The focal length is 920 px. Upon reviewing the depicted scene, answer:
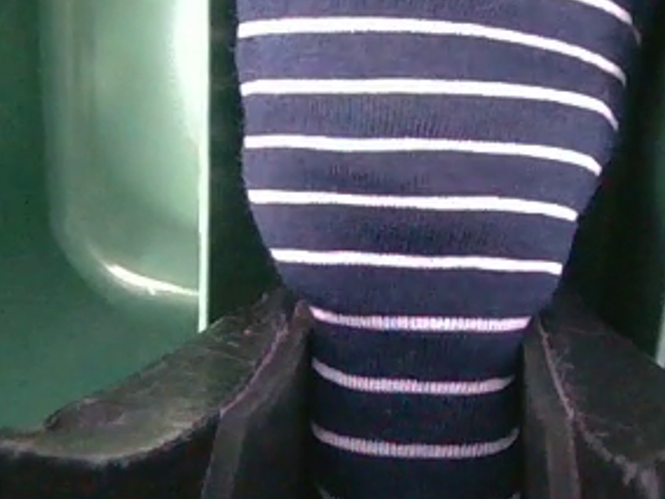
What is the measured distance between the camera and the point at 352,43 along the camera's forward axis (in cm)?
9.5

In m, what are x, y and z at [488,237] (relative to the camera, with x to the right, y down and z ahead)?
(0.016, -0.001, 0.097)

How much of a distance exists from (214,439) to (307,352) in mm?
29

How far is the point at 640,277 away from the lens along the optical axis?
0.419 ft

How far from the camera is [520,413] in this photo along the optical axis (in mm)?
82

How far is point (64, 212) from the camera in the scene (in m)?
0.202

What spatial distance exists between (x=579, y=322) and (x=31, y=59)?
124mm

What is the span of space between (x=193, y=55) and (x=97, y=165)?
1.30 inches

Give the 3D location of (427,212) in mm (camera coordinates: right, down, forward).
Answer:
(10, -4, 96)

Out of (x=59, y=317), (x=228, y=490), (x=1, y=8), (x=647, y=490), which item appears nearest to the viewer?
(x=647, y=490)

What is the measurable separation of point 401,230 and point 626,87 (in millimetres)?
34

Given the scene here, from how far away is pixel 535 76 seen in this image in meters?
0.096

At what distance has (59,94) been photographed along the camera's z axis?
191 mm

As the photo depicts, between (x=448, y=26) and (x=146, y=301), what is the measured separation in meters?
0.131

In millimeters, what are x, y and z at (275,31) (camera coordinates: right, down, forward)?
(-6, -23, 98)

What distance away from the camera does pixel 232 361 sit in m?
0.094

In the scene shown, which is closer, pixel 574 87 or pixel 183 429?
pixel 183 429

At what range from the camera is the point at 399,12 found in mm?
93

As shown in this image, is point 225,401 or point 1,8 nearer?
point 225,401

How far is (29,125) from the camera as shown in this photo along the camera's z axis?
0.599ft

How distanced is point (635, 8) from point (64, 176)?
0.434ft

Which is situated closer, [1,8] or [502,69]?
[502,69]

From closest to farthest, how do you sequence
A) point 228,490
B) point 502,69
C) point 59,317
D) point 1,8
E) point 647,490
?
point 647,490 → point 228,490 → point 502,69 → point 1,8 → point 59,317
